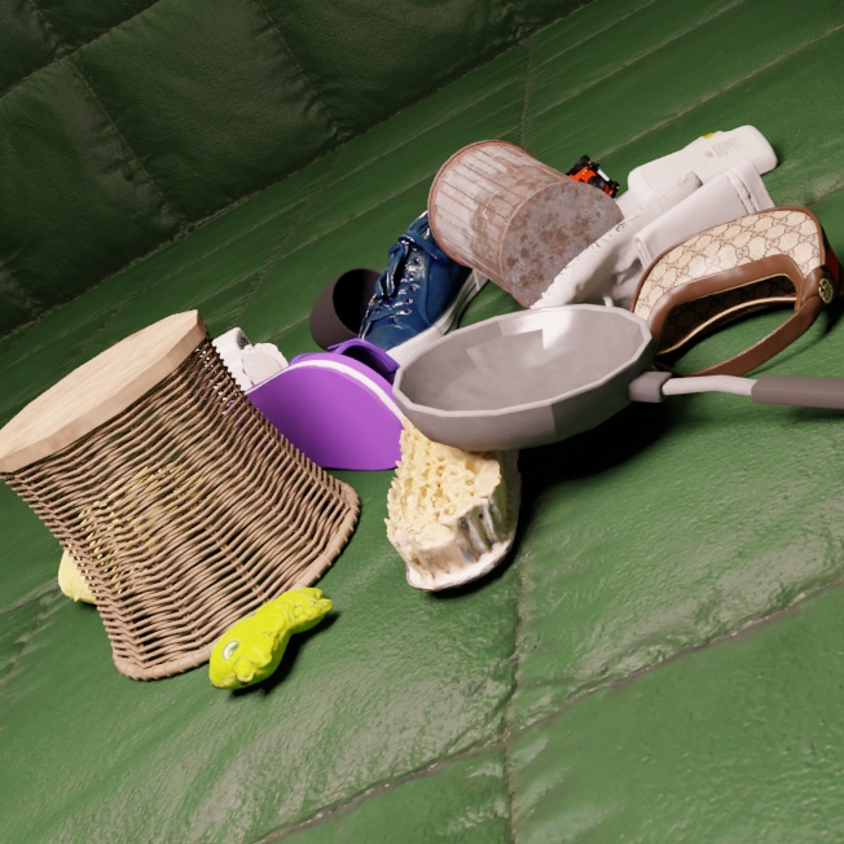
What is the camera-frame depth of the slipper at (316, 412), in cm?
105.6
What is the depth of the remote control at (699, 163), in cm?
114.0
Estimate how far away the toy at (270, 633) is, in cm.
79.9
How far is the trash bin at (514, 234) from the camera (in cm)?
112.2
